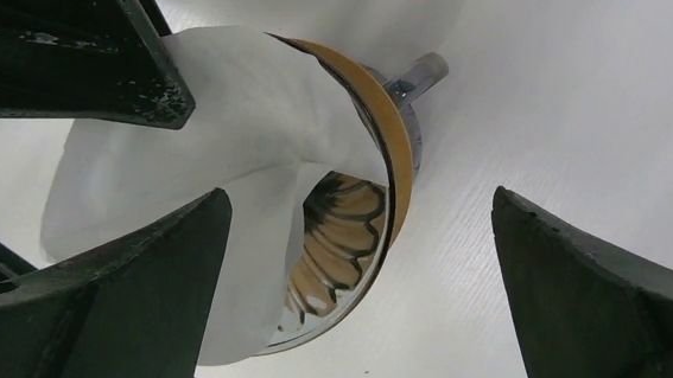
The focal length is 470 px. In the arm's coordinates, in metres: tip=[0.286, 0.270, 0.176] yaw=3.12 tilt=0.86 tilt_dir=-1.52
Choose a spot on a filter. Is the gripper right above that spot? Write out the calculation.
Filter: pixel (230, 120)
Spot straight below the gripper: (363, 195)
Gap right in the image ≈ -0.045 m
Gap up in the image ≈ 0.026 m
Image right, in the arm's axes = (cos(yaw), sin(yaw)) = (cos(3.12), sin(3.12)) = (-1.000, 0.022)
Image up, in the arm's axes = (-sin(yaw), cos(yaw)) = (-0.022, -1.000)
Move = gap right · image right + gap up · image up = -0.045 · (-1.000, 0.022) + 0.026 · (-0.022, -1.000) = (0.044, -0.027) m
New position = tip + move = (0.286, 0.270) + (0.044, -0.027) = (0.330, 0.243) m
Length of the move = √(0.044² + (-0.027)²) = 0.052 m
Lined up (within 0.02 m)? 0.052 ≥ 0.02, so no
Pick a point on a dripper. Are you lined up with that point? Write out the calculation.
Dripper: pixel (344, 257)
Spot straight below the gripper: (363, 195)
Gap right in the image ≈ -0.007 m
Gap up in the image ≈ -0.022 m
Image right, in the arm's axes = (cos(yaw), sin(yaw)) = (cos(3.12), sin(3.12)) = (-1.000, 0.022)
Image up, in the arm's axes = (-sin(yaw), cos(yaw)) = (-0.022, -1.000)
Move = gap right · image right + gap up · image up = -0.007 · (-1.000, 0.022) + (-0.022) · (-0.022, -1.000) = (0.007, 0.022) m
New position = tip + move = (0.286, 0.270) + (0.007, 0.022) = (0.293, 0.292) m
Length of the move = √(0.007² + 0.022²) = 0.023 m
Lined up (within 0.02 m)? 0.023 ≥ 0.02, so no
